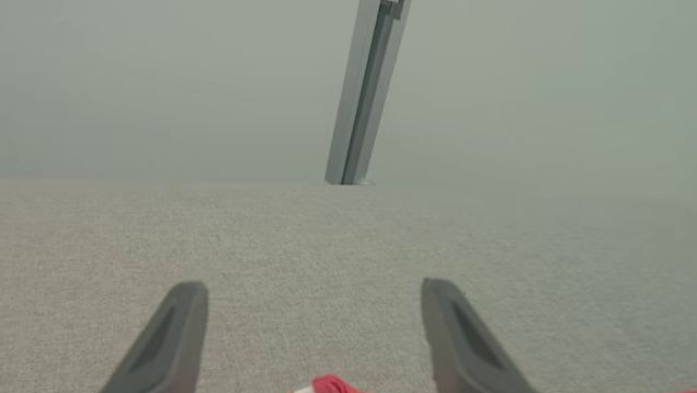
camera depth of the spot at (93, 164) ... 65.3 centimeters.
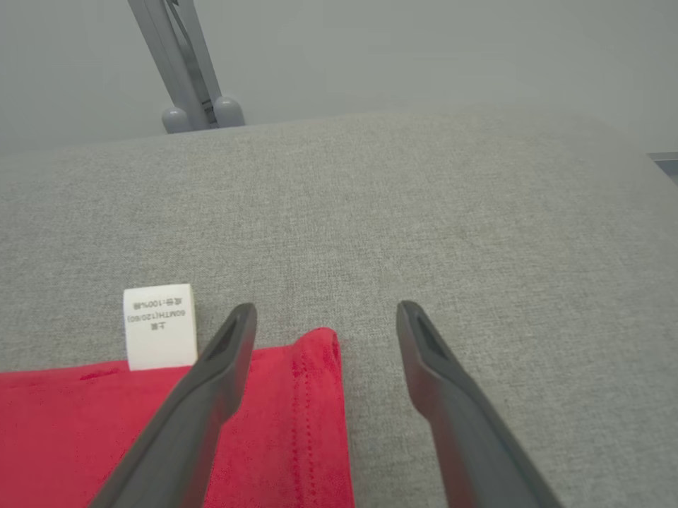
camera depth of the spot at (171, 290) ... 12.8 centimeters.
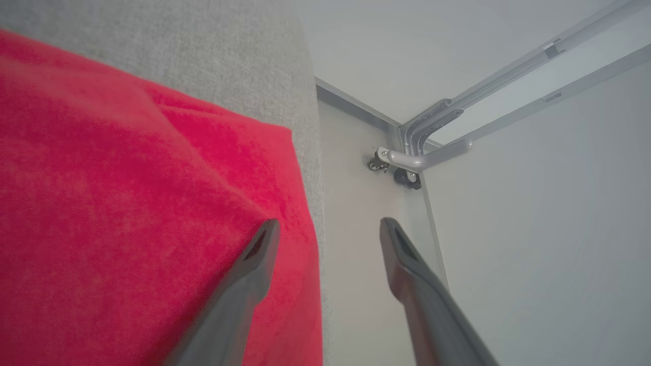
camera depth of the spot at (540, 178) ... 51.7 centimeters.
